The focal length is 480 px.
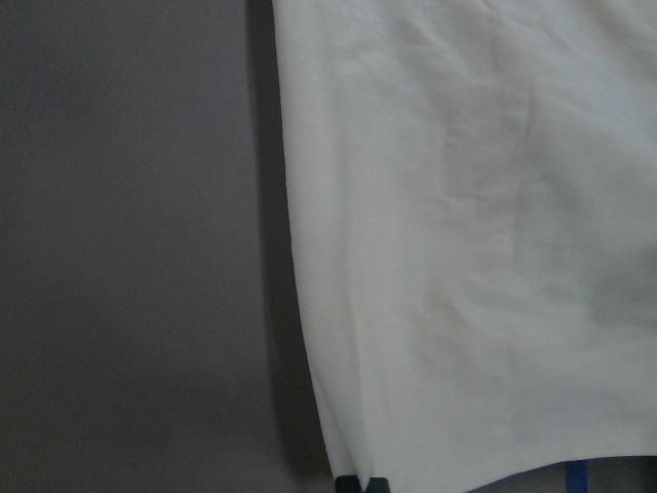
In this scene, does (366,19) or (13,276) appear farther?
(366,19)

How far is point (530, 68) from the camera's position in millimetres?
205

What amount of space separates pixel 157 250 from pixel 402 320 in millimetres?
94

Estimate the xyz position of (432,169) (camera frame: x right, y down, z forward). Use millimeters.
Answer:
(43, -33, 197)

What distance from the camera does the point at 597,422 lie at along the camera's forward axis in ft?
0.64

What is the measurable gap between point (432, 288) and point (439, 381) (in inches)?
1.42

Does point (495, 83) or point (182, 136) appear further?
point (495, 83)

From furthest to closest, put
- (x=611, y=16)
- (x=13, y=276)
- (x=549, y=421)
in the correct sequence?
(x=611, y=16)
(x=549, y=421)
(x=13, y=276)

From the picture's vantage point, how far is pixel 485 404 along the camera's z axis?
18.6cm

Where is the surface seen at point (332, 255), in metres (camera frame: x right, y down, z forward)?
(0.001, 0.002, 0.172)

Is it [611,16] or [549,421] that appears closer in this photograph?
[549,421]

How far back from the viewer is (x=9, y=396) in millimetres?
150

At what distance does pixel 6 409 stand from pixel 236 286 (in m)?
0.08

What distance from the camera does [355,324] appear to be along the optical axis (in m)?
0.17

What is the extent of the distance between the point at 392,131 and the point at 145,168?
3.80 inches

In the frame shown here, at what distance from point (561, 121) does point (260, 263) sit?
139 mm

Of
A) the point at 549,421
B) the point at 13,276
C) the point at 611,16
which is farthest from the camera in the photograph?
the point at 611,16

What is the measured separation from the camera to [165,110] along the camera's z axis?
0.17m

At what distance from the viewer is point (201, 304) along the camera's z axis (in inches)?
6.61

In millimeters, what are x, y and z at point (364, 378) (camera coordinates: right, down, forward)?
(13, 46, 170)

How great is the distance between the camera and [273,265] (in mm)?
176

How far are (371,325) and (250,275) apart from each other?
0.05 metres

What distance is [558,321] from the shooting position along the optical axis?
0.647 ft
